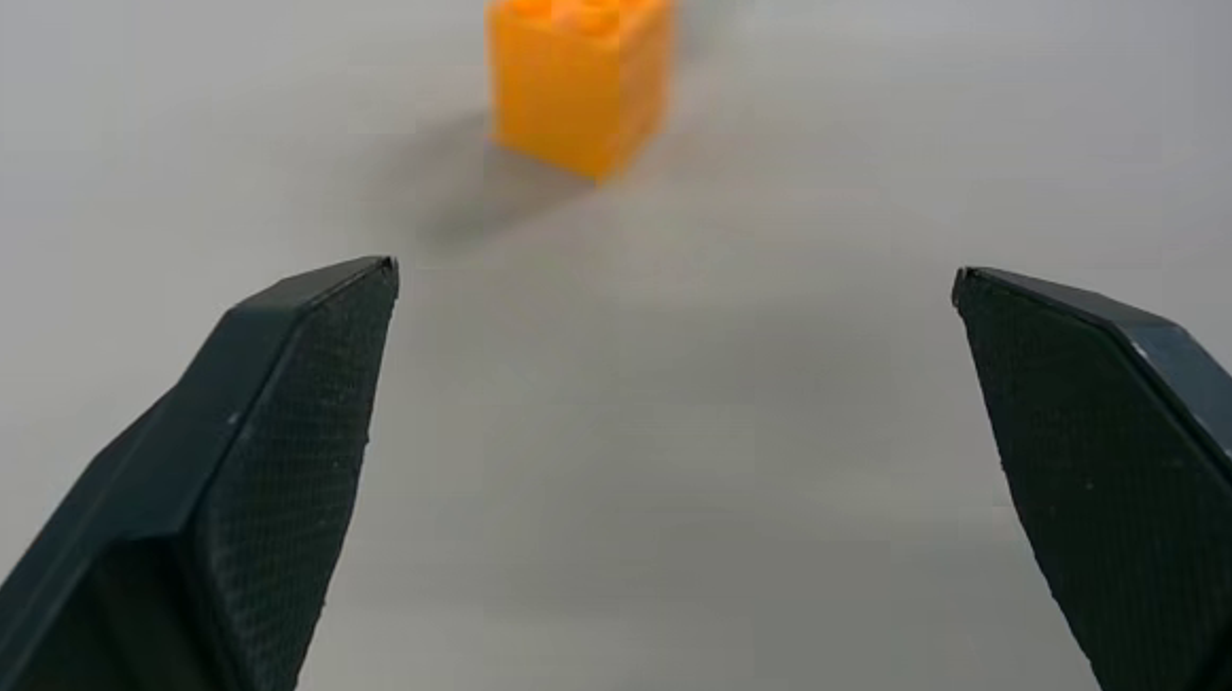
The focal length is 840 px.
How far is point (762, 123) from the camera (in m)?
0.209
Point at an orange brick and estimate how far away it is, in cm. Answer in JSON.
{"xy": [584, 22], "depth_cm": 17.5}
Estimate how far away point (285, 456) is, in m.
0.068
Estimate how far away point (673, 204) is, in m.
0.189
